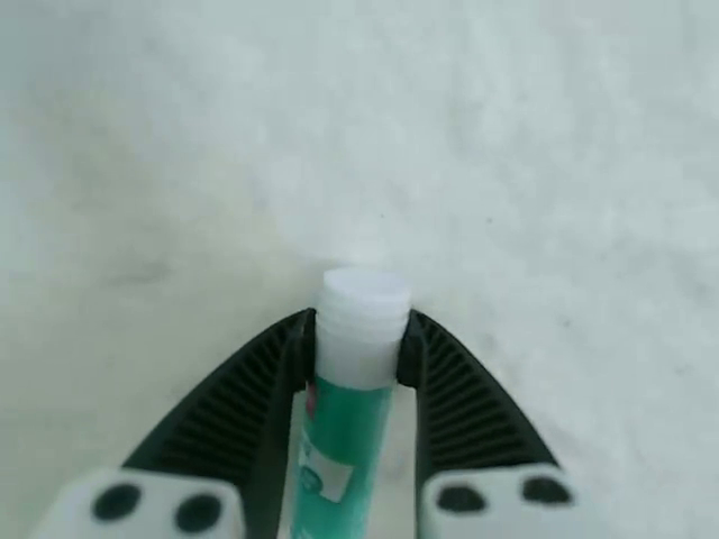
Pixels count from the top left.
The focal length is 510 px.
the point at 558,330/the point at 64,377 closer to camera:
The point at 558,330
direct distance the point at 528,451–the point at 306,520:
7.1 cm
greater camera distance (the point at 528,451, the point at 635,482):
The point at 635,482
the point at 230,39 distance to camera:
11.2 cm
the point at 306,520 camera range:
13.3 cm
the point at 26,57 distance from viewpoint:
12.0 cm
